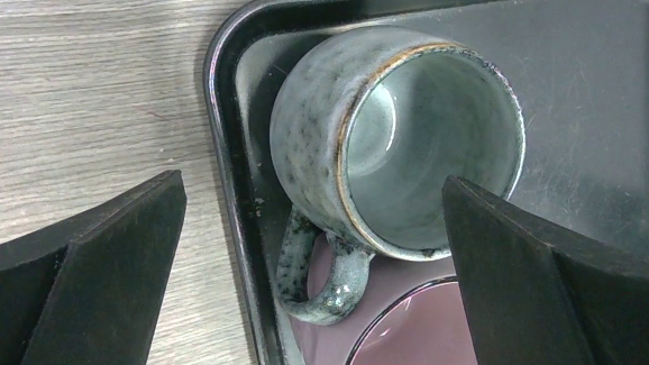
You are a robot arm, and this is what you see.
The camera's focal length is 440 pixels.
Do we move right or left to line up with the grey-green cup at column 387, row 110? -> right
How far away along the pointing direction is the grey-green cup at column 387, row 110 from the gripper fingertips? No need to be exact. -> Something like 7 centimeters.
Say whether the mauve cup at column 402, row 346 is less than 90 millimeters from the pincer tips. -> no
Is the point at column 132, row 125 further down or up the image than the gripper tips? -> In the image, the point at column 132, row 125 appears further up.
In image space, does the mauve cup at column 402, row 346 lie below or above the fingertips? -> The mauve cup at column 402, row 346 appears below the fingertips in the frame.
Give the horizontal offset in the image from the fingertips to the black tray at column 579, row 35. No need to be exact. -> Should be 17 centimeters right.
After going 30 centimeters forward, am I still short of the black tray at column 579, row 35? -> no
